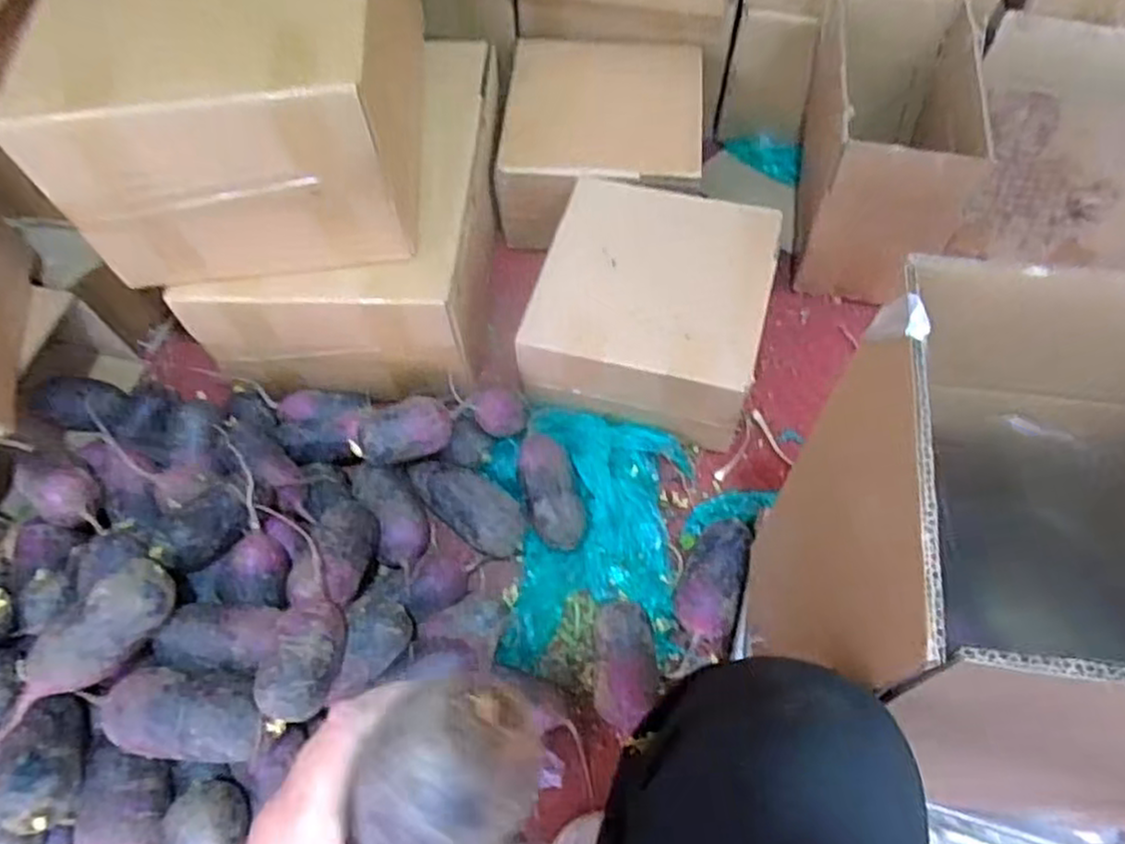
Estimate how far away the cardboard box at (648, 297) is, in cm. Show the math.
Edges: (681, 193), (615, 416)
Physical size ≈ 27.3 cm
Size in the image = √((681 − 615)² + (416 − 193)²) = 233 px
Focal length ≈ 740 px
Distance from the camera = focal length × physical size / size in the image = 740 × 27.3 / 233 = 86.7 cm
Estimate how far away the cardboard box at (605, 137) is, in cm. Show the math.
Edges: (541, 38), (541, 250)
Physical size ≈ 28.9 cm
Size in the image = 250 − 38 = 212 px
Distance from the camera = focal length × physical size / size in the image = 740 × 28.9 / 212 = 100.9 cm
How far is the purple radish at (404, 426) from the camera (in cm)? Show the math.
Edges: (359, 446), (451, 414)
Physical size ≈ 10.6 cm
Size in the image = √((451 − 359)² + (446 − 414)²) = 97 px
Distance from the camera = focal length × physical size / size in the image = 740 × 10.6 / 97 = 80.9 cm
